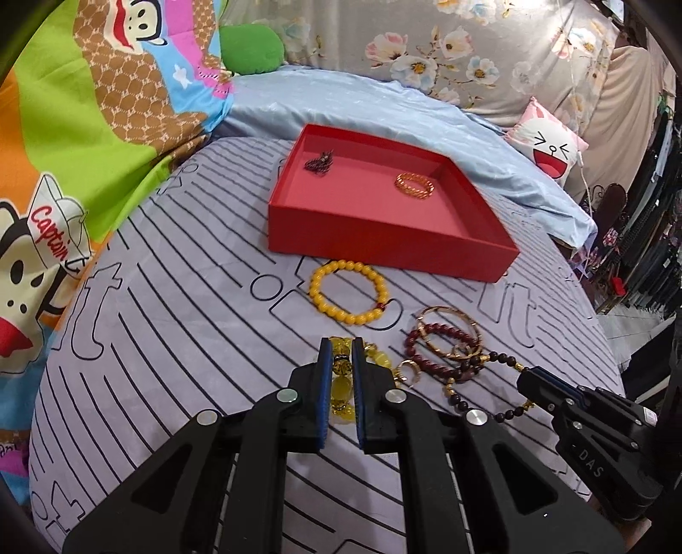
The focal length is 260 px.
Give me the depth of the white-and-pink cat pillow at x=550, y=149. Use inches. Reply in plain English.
Depth: 31.3 inches.
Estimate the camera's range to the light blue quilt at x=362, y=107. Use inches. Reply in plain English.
I'd say 21.6 inches.
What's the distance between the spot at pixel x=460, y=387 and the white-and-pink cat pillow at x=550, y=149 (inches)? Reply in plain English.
Roughly 49.2 inches.
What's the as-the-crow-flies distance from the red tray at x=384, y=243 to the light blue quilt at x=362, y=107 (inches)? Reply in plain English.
Best guess: 20.3 inches.
